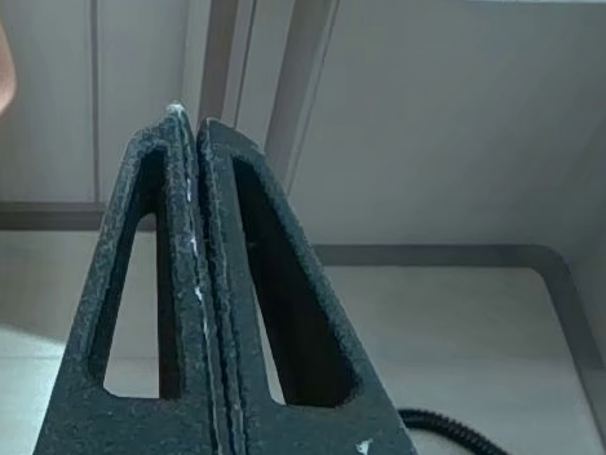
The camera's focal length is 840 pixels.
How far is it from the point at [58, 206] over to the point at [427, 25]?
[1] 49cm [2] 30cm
1
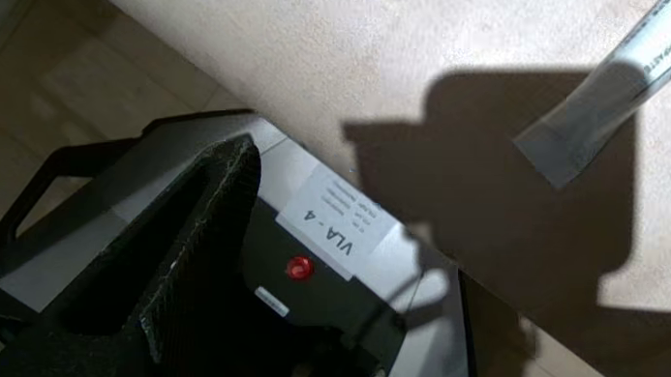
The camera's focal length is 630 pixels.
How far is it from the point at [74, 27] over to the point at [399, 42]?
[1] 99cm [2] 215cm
1
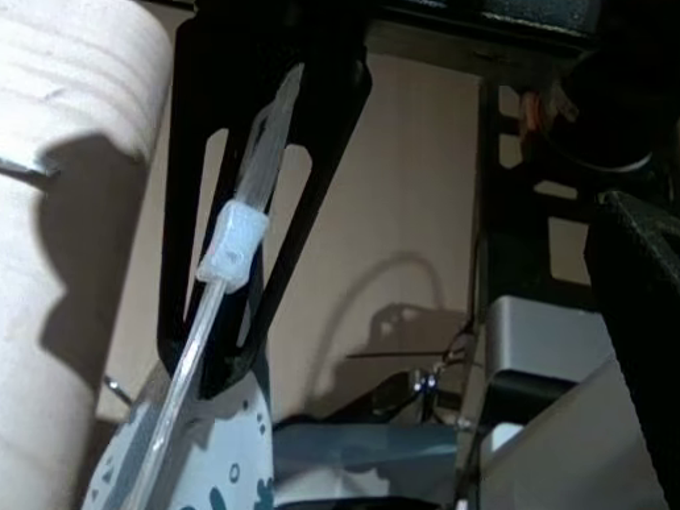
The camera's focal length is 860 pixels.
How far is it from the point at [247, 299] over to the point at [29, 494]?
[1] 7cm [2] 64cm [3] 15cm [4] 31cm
3
